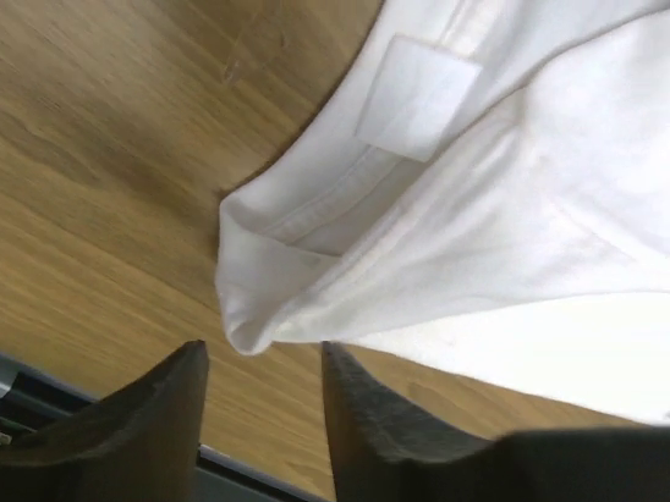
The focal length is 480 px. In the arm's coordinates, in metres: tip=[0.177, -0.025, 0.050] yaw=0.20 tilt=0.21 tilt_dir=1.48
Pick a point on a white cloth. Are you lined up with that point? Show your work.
White cloth: pixel (505, 261)
Going straight down, the gripper lands at: (260, 293)
Gap right in the picture ≈ 0.084 m
Gap up in the picture ≈ 0.015 m
Picture right, in the arm's axes = (cos(yaw), sin(yaw)) = (cos(0.20), sin(0.20)) = (0.980, 0.199)
Picture up, in the arm's axes = (-sin(yaw), cos(yaw)) = (-0.199, 0.980)
Move = gap right × picture right + gap up × picture up = 0.084 × (0.980, 0.199) + 0.015 × (-0.199, 0.980) = (0.079, 0.031) m
Target = tip + move = (0.177, -0.025) + (0.079, 0.031) = (0.256, 0.006) m
Distance to move = √(0.079² + 0.031²) = 0.085 m
Lined up (within 0.02 m)? 0.085 ≥ 0.02, so no
